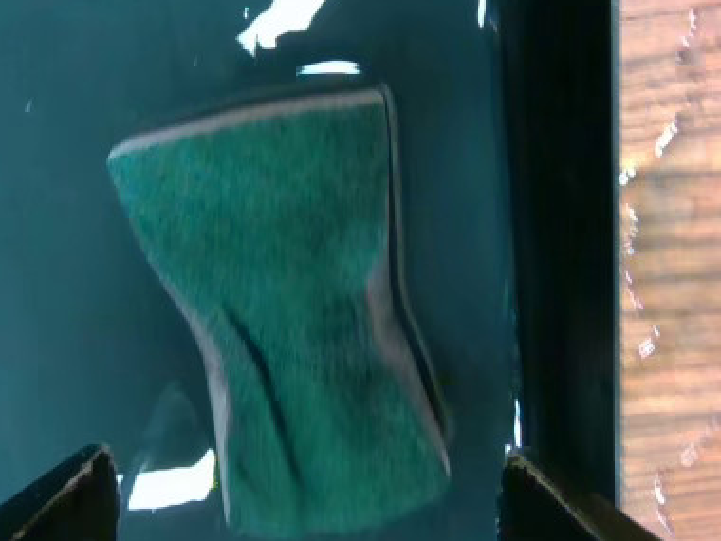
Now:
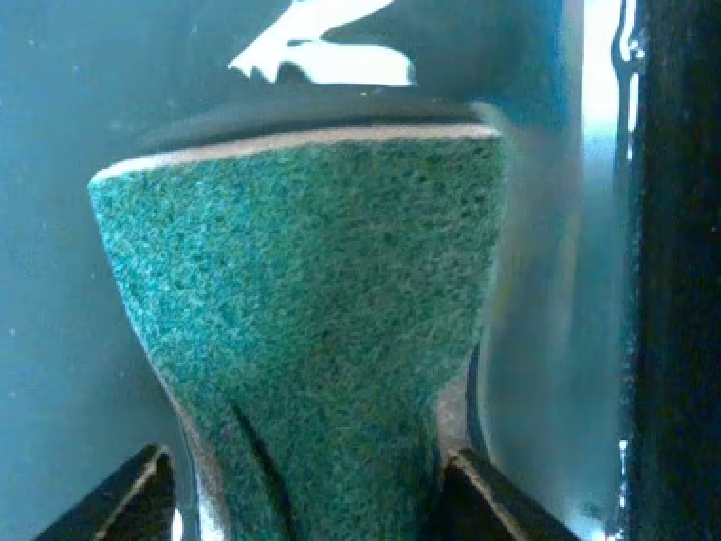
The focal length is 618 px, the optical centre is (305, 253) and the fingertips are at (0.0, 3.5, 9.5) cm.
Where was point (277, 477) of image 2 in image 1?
[256, 348]
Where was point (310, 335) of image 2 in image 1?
[265, 250]
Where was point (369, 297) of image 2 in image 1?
[301, 220]
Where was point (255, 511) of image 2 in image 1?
[244, 375]
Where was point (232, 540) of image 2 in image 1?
[231, 398]
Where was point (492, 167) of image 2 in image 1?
[374, 126]
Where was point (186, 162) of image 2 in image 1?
[170, 139]
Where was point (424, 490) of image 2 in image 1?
[356, 344]
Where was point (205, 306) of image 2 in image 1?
[194, 237]
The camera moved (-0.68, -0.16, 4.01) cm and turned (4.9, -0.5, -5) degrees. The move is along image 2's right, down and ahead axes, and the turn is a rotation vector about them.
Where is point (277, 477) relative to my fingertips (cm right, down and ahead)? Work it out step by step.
Same point in image 1: (256, 348)
Lens distortion: small
Without the rotation = (256, 348) rotated by (-4.9, 0.5, 5) degrees = (250, 398)
Shift in y = 398 - 477 = -79 px
Pixels from centre = 398 - 253 = 145 px
Depth = (focal length * move down - pixels from centre * move ahead) / shift = (618 * (-0.16) - 145 * 4.01) / (-79) = (-98.88 - 581.45) / (-79) = -680.33 / (-79) = 8.6 cm
Right of the camera = (x - centre x) * depth / focal length = (277 - 305) * 8.6 / 618 = -0.4 cm
Down from the camera = (y - centre y) * depth / focal length = (477 - 253) * 8.6 / 618 = 3.1 cm
From the fingertips = (right, down, depth) - fingertips = (-0.4, 3.1, 8.6) - (0.0, 3.5, 9.5) = (-0.4, -0.4, -0.9) cm
Between the fingers? yes
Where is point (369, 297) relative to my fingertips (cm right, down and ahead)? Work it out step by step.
Same point in image 1: (301, 220)
Lens distortion: small
Without the rotation = (301, 220) rotated by (-4.9, 0.5, 5) degrees = (307, 273)
Shift in x = 307 - 369 = -62 px
Pixels from centre = 307 - 305 = 2 px
Depth = (focal length * move right - pixels from centre * move ahead) / shift = (618 * (-0.68) - 2 * 4.01) / (-62) = (-420.24 - 8.02) / (-62) = -428.26 / (-62) = 6.9 cm
Right of the camera = (x - centre x) * depth / focal length = (369 - 305) * 6.9 / 618 = 0.7 cm
Down from the camera = (y - centre y) * depth / focal length = (297 - 253) * 6.9 / 618 = 0.5 cm
From the fingertips = (right, down, depth) - fingertips = (0.7, 0.5, 6.9) - (0.0, 3.5, 9.5) = (0.7, -3.0, -2.6) cm
Between the fingers? no
